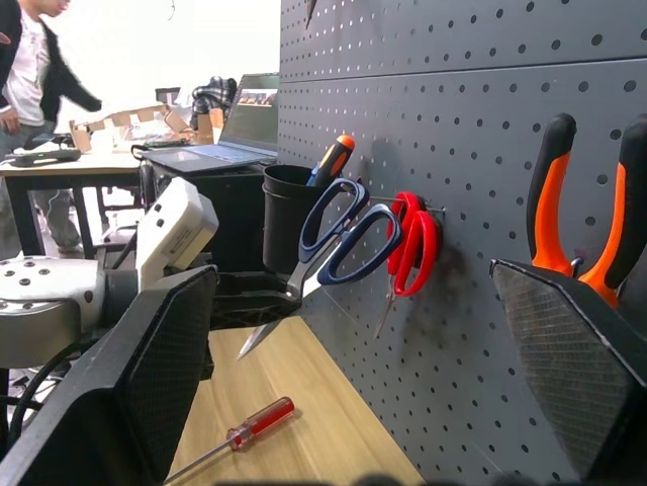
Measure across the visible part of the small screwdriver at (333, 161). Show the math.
Actual size: about 6.3 cm
Endpoints: (315, 186), (352, 138)
Apparent size = sqrt((352 - 315)^2 + (186 - 138)^2) = 61 px
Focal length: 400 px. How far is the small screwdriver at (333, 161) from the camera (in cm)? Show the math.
Distance from the camera = focal length * actual size / apparent size = 400 * 6.3 / 61 = 41.3 cm
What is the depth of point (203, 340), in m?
0.095
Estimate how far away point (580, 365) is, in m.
0.071
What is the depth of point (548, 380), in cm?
8.1
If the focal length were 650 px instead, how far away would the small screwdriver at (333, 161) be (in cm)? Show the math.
Distance from the camera = focal length * actual size / apparent size = 650 * 6.3 / 61 = 67.1 cm
